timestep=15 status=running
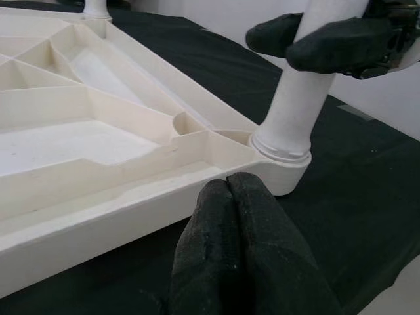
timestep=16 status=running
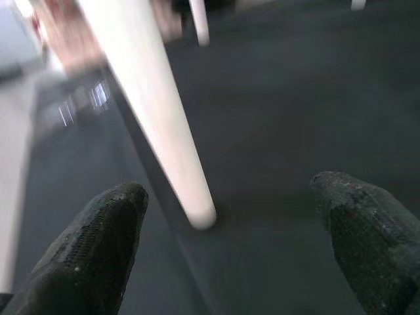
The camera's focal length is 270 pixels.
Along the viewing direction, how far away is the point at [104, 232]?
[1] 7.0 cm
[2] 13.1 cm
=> [1] 7.0 cm
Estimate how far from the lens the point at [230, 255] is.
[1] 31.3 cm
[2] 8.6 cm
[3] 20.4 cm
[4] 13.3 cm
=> [3] 20.4 cm
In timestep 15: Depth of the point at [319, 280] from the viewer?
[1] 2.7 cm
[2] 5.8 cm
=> [2] 5.8 cm
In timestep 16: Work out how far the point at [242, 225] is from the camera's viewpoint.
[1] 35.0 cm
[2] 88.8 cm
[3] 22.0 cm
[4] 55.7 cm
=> [3] 22.0 cm
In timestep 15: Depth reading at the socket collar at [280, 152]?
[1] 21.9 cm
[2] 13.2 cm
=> [1] 21.9 cm
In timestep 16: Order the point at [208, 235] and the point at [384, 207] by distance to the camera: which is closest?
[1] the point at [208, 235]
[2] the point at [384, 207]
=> [2] the point at [384, 207]
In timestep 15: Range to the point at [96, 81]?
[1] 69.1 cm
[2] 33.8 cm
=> [2] 33.8 cm
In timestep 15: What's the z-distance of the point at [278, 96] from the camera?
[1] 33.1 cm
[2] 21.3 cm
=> [2] 21.3 cm
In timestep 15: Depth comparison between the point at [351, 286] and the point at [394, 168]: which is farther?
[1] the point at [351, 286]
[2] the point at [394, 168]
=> [2] the point at [394, 168]
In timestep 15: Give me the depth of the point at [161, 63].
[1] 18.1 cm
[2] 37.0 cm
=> [2] 37.0 cm
